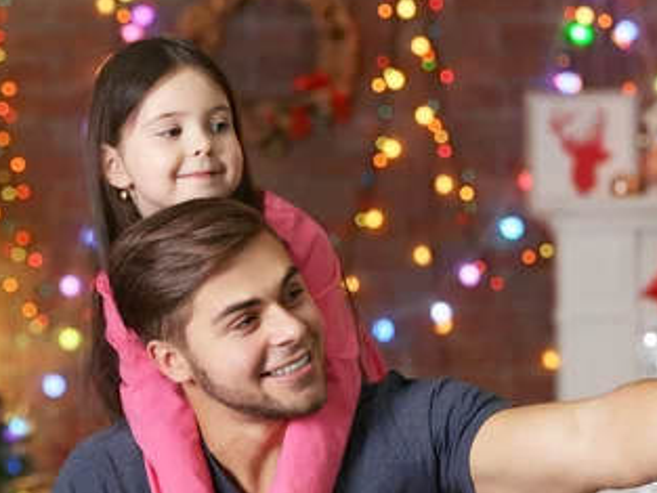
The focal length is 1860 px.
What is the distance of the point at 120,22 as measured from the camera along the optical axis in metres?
4.82

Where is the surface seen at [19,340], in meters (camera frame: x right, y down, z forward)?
(-0.81, 0.25, 4.85)

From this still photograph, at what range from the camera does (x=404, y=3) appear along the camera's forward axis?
4.81 m

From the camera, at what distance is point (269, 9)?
190 inches

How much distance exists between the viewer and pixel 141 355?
2096 millimetres

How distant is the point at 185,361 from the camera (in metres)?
1.90

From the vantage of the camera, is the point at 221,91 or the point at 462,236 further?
the point at 462,236

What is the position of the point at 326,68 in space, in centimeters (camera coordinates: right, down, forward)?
(-1, -45, 476)

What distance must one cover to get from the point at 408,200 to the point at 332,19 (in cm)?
50

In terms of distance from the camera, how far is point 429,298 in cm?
485

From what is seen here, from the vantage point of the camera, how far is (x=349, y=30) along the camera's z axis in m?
4.74

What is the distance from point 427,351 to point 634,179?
79cm

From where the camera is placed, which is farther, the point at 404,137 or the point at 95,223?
the point at 404,137

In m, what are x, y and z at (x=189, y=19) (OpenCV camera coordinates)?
(-0.35, -0.57, 4.71)

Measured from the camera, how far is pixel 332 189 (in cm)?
483

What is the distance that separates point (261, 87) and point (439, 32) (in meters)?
0.48

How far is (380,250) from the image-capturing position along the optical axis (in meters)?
4.83

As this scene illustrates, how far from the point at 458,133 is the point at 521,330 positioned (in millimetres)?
538

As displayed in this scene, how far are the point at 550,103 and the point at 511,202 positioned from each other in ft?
1.58

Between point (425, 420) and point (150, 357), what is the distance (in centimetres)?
31

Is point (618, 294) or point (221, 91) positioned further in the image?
point (618, 294)
